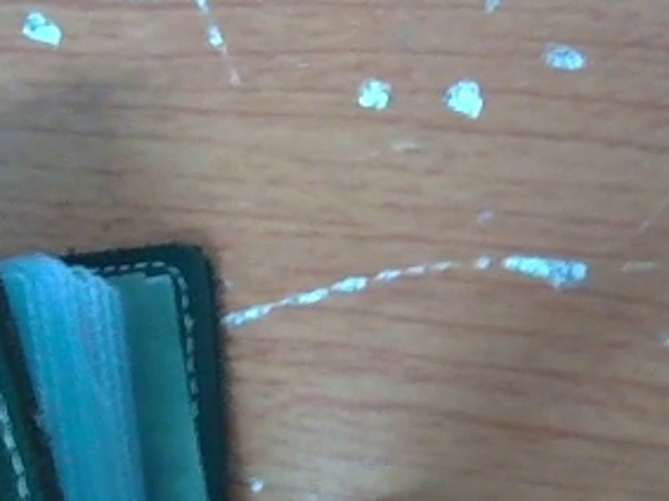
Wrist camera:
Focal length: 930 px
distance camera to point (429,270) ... 12 centimeters.
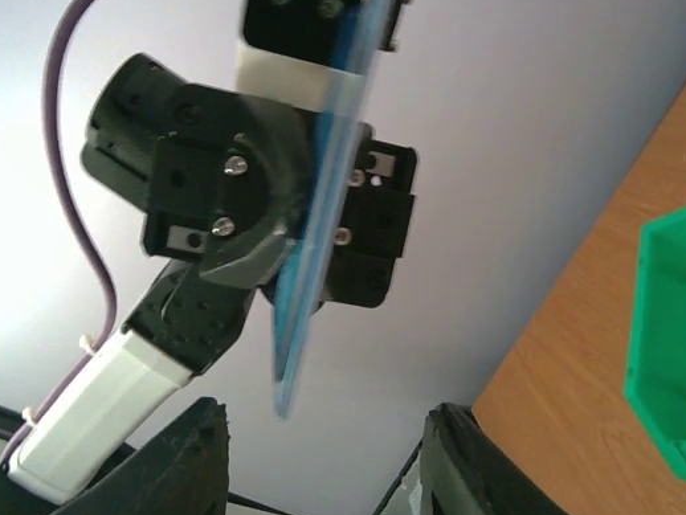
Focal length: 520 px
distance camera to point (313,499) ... 82 centimeters.
